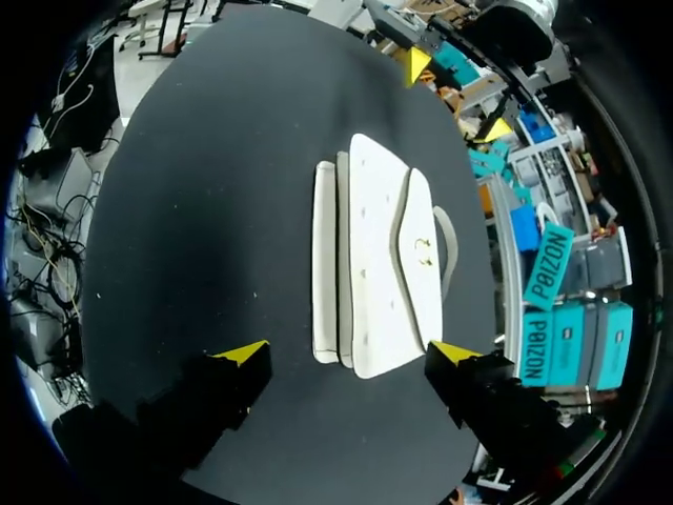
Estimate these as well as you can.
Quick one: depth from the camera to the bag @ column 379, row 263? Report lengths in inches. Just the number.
6.8
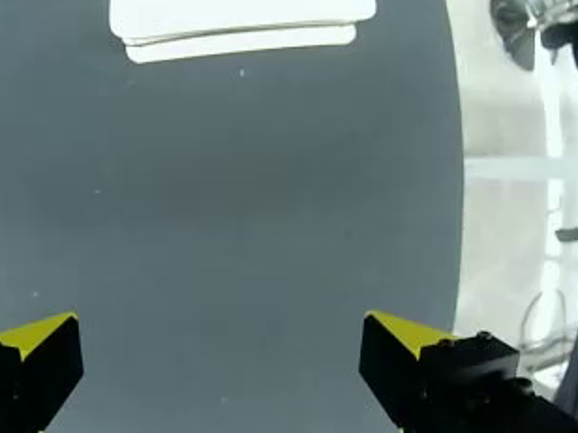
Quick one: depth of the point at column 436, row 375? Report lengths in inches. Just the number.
3.0
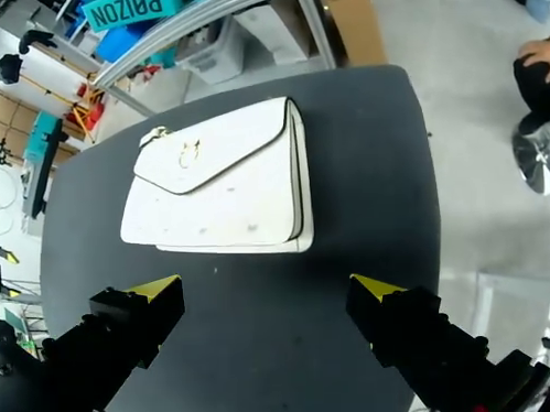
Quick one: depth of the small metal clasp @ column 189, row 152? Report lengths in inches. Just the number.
8.1
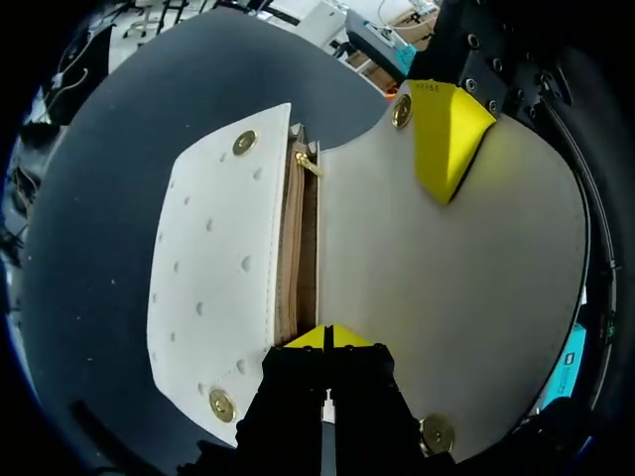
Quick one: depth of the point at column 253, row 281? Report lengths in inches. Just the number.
3.8
